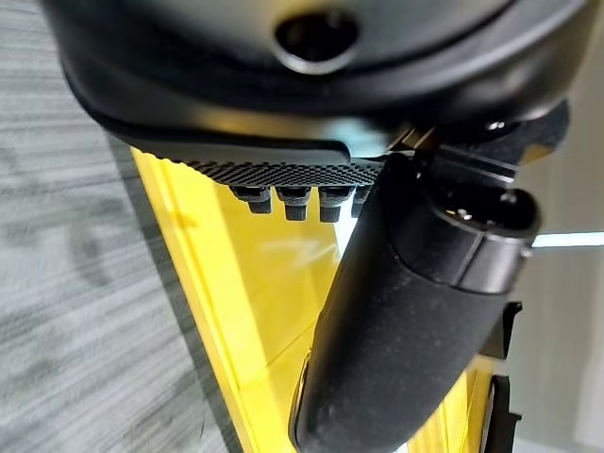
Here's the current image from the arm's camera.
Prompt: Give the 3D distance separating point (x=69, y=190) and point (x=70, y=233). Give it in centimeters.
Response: 7.8 centimeters

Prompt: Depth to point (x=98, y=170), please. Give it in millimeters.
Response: 534 millimeters

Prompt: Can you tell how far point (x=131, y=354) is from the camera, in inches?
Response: 23.7 inches

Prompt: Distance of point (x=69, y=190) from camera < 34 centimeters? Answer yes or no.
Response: No

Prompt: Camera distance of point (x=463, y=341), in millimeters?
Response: 61 millimeters

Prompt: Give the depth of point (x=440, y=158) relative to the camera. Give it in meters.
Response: 0.053 meters

